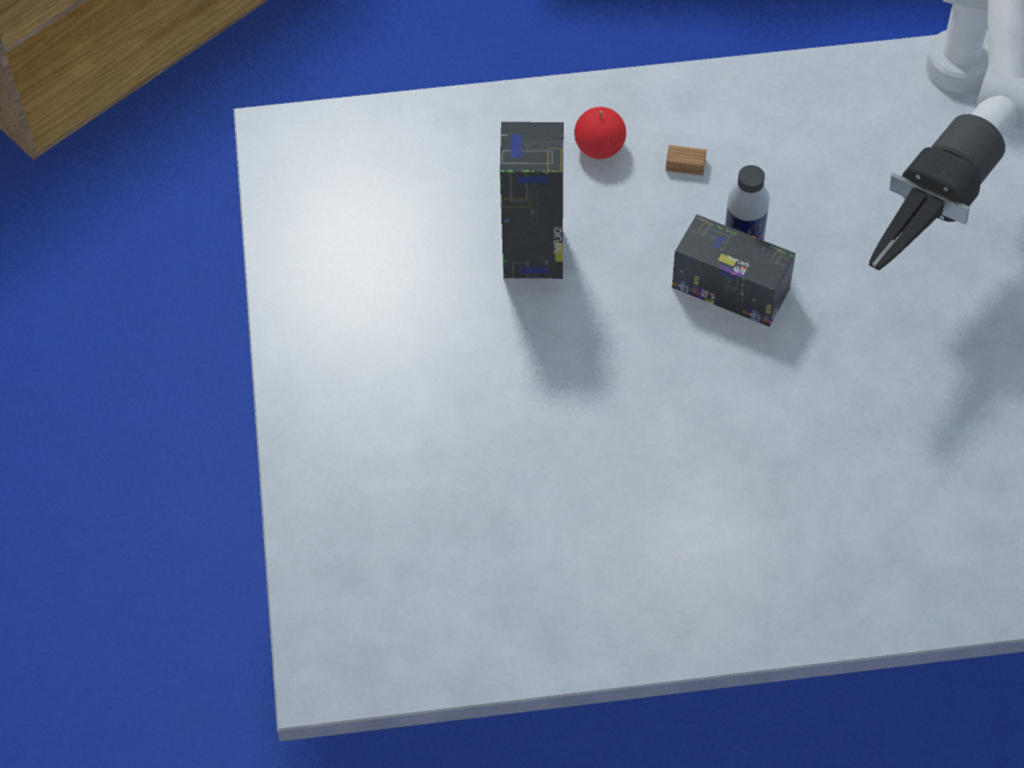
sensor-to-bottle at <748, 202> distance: 2.4 meters
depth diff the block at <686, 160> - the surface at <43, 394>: -0.7 meters
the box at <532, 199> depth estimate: 2.4 meters
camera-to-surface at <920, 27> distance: 3.6 meters
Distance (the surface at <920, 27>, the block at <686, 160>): 1.2 meters
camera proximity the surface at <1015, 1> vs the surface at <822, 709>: the surface at <1015, 1>
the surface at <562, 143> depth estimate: 2.4 meters
